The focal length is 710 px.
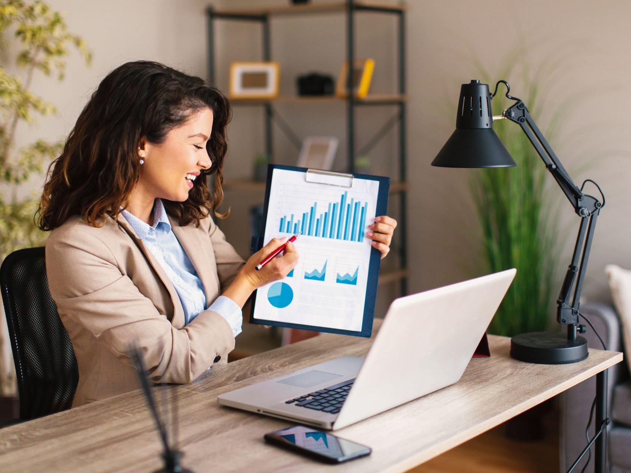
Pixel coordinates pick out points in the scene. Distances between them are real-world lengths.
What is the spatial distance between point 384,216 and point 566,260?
184 centimetres

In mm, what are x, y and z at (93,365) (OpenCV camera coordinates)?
(-479, 278, 1542)

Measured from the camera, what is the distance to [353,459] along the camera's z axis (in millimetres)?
1037

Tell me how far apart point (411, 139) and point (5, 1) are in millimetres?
1917

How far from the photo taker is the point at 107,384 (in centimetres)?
152

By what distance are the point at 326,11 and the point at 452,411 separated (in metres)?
2.75

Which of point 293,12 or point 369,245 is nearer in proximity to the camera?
point 369,245

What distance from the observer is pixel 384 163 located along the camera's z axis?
12.2 ft

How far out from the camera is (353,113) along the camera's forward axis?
11.7 feet

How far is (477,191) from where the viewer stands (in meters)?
3.24

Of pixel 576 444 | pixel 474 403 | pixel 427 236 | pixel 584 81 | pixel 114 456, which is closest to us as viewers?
pixel 114 456

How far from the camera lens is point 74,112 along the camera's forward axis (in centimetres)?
332

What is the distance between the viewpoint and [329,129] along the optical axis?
3.86m

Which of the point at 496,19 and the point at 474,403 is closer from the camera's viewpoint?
the point at 474,403

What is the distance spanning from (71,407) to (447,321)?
98 centimetres

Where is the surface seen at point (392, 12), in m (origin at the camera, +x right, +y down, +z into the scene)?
(0.38, -1.11, 3.53)

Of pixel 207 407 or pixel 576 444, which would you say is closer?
pixel 207 407

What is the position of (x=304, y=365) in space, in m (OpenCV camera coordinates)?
(-0.02, 0.28, 1.55)

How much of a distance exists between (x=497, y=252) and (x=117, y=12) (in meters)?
2.15

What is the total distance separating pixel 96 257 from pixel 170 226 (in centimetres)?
28

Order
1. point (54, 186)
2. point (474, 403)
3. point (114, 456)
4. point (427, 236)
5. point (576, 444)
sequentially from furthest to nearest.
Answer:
point (427, 236)
point (576, 444)
point (54, 186)
point (474, 403)
point (114, 456)

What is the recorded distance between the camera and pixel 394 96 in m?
3.40

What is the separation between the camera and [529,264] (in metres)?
2.89
